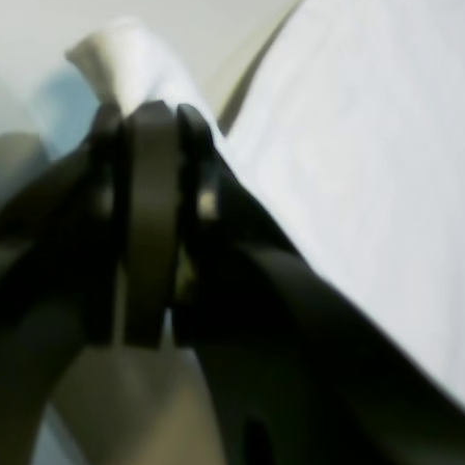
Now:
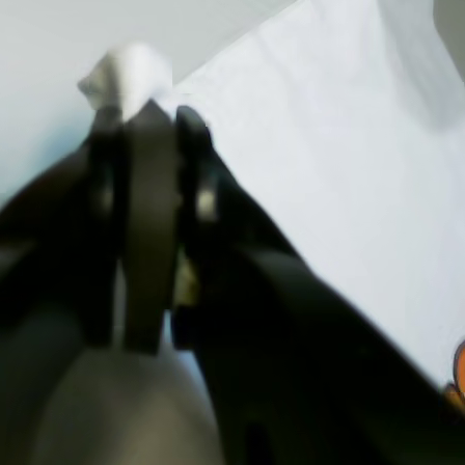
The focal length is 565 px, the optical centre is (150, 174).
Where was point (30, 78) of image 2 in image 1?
out of view
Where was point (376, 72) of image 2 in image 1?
out of view
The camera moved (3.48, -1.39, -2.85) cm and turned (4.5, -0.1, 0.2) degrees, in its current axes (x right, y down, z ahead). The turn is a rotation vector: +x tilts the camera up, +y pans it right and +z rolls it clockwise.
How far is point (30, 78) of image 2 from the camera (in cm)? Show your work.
Same point in image 1: out of view, so can't triangulate
Estimated depth ≈ 21.6 cm
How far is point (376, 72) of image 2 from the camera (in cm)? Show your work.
Same point in image 1: out of view, so can't triangulate
Estimated depth ≈ 32.6 cm
